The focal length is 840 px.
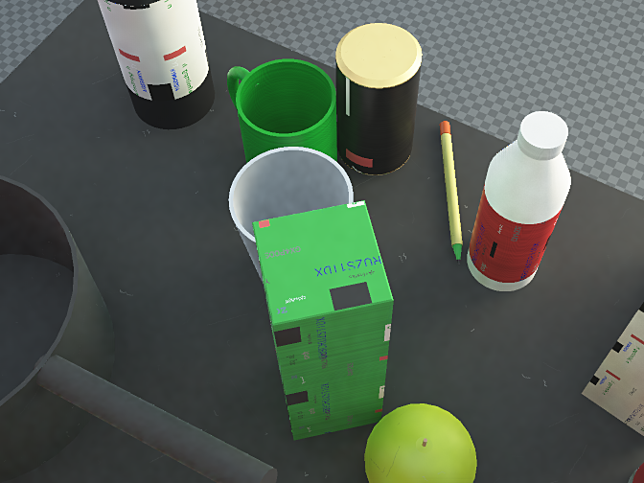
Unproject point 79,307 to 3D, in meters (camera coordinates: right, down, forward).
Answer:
(-0.161, 0.043, 0.558)

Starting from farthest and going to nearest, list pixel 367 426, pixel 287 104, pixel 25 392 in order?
pixel 287 104 → pixel 367 426 → pixel 25 392

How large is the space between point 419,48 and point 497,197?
144 mm

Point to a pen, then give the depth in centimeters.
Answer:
[451,190], 71.2 centimeters

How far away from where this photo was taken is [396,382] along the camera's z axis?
63.6 cm

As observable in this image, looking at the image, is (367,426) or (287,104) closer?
(367,426)

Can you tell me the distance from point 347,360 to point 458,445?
10.3 centimetres

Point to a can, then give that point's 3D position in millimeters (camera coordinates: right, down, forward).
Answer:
(377, 97), at (42, -109, 639)

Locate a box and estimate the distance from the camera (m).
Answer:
(327,315), 0.447 m

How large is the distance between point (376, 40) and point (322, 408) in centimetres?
28.1

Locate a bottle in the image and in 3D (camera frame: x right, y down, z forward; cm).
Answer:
(520, 204), at (13.4, -2.5, 56.8)

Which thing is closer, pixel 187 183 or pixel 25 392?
pixel 25 392

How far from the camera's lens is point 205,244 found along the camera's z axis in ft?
2.30

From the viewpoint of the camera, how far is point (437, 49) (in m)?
1.71

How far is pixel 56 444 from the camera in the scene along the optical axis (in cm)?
60.3

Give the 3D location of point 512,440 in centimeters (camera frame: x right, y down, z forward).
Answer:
(13.8, 14.4, 61.1)

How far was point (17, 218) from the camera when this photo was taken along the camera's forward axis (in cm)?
64.6

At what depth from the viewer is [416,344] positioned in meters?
0.65

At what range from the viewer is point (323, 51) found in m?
1.71

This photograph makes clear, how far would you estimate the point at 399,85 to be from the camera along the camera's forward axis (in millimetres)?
632

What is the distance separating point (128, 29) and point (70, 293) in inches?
8.45
